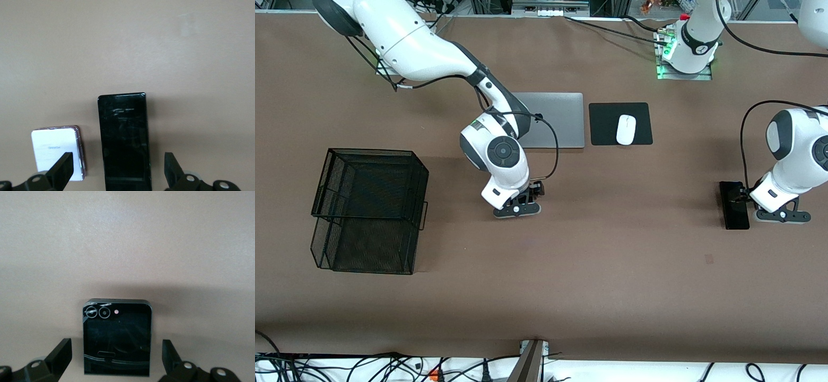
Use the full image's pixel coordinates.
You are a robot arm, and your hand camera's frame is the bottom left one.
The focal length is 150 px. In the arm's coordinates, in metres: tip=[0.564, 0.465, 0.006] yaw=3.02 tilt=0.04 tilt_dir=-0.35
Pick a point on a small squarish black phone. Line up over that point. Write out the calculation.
Small squarish black phone: pixel (117, 338)
Where the gripper would land: (118, 343)
Error right in the image ≈ -0.001 m
Error up in the image ≈ 0.007 m
Image right, in the arm's axes = (cos(yaw), sin(yaw)) = (cos(3.02), sin(3.02)) = (-0.993, 0.121)
Image up, in the arm's axes = (-sin(yaw), cos(yaw)) = (-0.121, -0.993)
Move = error right · image right + error up · image up = -0.001 · (-0.993, 0.121) + 0.007 · (-0.121, -0.993) = (0.000, -0.007) m
Goal = tip + move = (0.564, 0.465) + (0.000, -0.007) = (0.564, 0.458) m
Distance to move = √(0.000² + (-0.007)²) = 0.007 m
Already lined up (within 0.02 m)? 0.007 < 0.02, so yes
